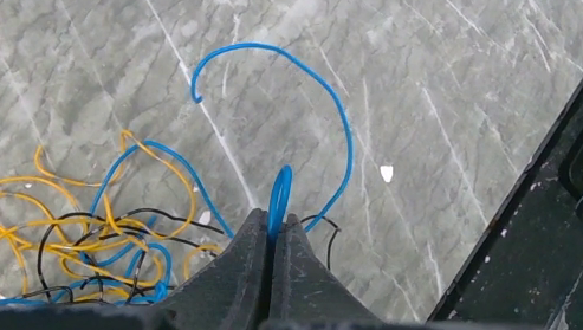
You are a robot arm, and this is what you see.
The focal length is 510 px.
At what distance from the camera does the surface at (x=503, y=11) appear? Round it. Answer in a sentence.
Answer:
The range from the camera to the surface at (x=503, y=11) is 0.33 m.
Judging by depth only, is the surface at (x=498, y=65) nearer to the viewer than the surface at (x=137, y=193)?
Answer:
no
Which is closer: the surface at (x=90, y=193), the surface at (x=11, y=317)? Answer in a sentence.
Answer:
The nearer to the camera, of the surface at (x=90, y=193) and the surface at (x=11, y=317), is the surface at (x=11, y=317).
What's the depth of the surface at (x=517, y=64) in this frame? Round it. Answer in a sentence.
Answer:
From where the picture was taken, the surface at (x=517, y=64) is about 0.33 m away.
Tell me if the surface at (x=551, y=253) is beyond 0.2 m from the camera.
Answer:
yes
Q: distance between the surface at (x=503, y=11) and the surface at (x=498, y=65)? Round it. Answer in a sentence.
Answer:
The Euclidean distance from the surface at (x=503, y=11) to the surface at (x=498, y=65) measures 0.04 m.
How far is the surface at (x=137, y=193) to the surface at (x=551, y=253)? Round it. Answer in a sentence.
Answer:
The direct distance between the surface at (x=137, y=193) and the surface at (x=551, y=253) works out to 0.25 m.
